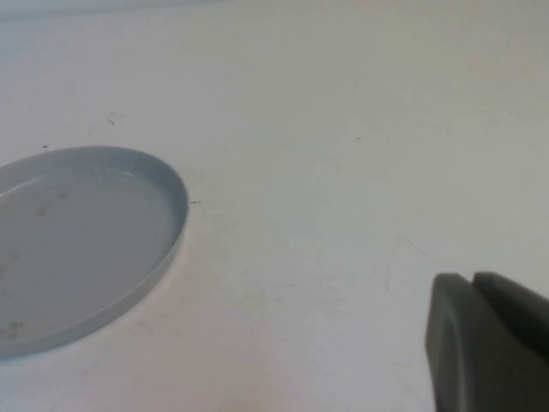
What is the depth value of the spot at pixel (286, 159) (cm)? 39.5
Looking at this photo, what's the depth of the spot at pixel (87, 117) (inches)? 18.0
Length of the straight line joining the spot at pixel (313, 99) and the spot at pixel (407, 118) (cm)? 8.6
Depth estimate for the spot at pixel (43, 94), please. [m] 0.495
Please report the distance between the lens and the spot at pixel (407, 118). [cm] 43.2
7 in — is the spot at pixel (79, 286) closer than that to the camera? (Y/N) N
